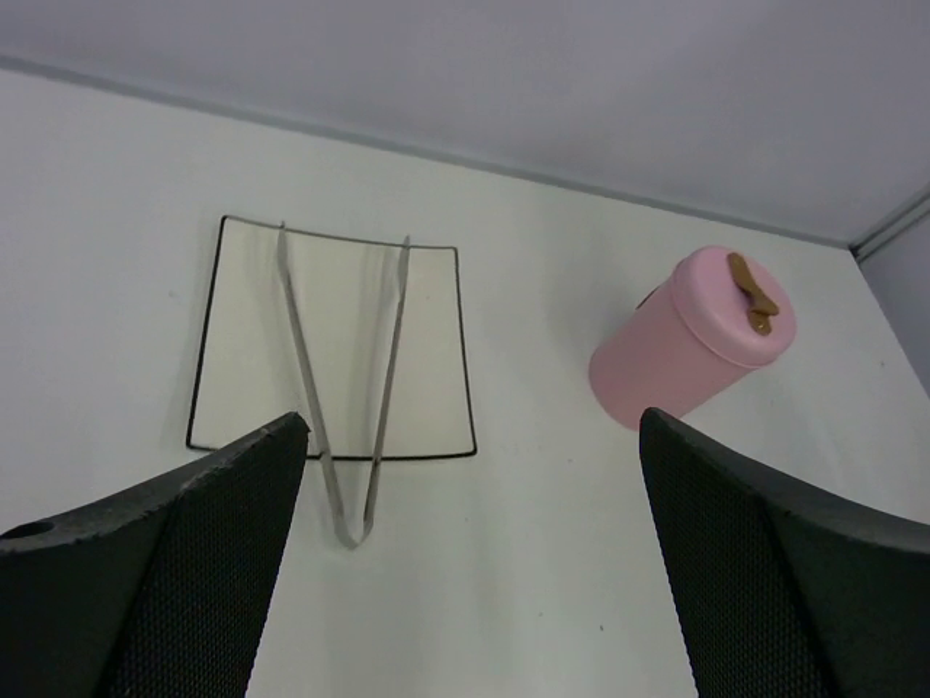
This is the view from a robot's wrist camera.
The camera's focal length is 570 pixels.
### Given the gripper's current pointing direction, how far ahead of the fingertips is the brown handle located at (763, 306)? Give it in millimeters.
224 millimeters in the pointing direction.

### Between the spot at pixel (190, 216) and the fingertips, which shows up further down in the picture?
In the picture, the fingertips appear further down.

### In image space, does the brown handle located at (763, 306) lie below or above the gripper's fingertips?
The brown handle located at (763, 306) appears above the gripper's fingertips in the 2D image.

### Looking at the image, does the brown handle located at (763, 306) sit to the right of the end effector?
yes

